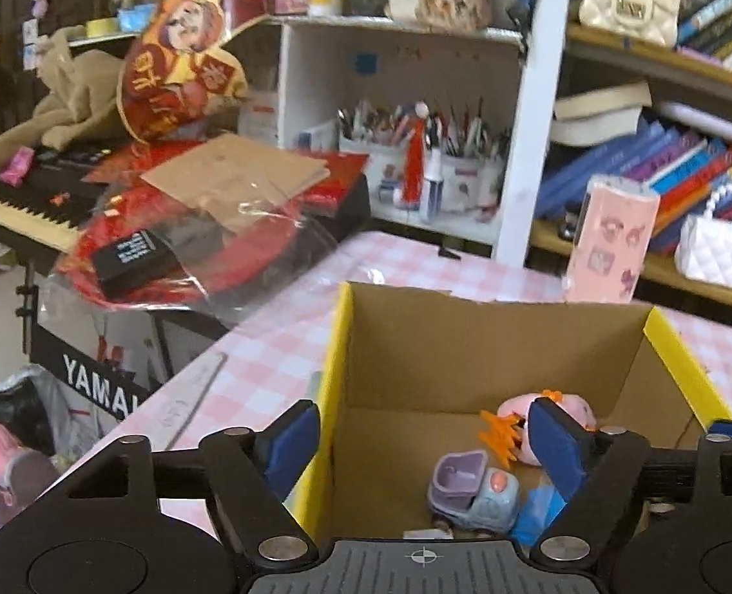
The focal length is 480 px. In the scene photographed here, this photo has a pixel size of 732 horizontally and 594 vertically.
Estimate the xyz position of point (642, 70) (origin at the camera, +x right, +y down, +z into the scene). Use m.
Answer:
(0.381, -0.324, 0.541)

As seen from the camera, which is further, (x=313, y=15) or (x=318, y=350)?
(x=313, y=15)

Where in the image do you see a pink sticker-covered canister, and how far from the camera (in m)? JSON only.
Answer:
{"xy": [614, 240], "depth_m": 0.454}

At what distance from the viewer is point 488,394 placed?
364 millimetres

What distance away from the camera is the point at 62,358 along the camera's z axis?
100.5 cm

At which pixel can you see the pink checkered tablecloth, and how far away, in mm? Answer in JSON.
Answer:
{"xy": [270, 355], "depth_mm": 442}

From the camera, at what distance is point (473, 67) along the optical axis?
0.815 metres

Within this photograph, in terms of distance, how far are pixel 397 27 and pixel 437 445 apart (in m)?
0.572

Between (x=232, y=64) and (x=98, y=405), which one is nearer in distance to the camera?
(x=232, y=64)

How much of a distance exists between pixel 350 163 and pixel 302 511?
614 millimetres

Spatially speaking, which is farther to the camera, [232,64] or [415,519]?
[232,64]

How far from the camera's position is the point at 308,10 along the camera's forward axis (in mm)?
668

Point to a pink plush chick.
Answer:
(520, 405)

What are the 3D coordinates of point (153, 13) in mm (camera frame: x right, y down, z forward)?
(-395, -496, 688)

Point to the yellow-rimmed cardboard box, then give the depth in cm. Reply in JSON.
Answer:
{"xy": [488, 343], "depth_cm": 34.1}

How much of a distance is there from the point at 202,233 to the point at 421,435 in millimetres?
348

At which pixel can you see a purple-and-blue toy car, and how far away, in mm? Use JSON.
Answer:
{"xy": [476, 491], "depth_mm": 268}

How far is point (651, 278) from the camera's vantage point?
56.9 cm

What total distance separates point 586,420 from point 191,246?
43.8 centimetres

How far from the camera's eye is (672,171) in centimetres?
55.4

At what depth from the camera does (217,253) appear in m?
0.528

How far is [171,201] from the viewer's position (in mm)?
613
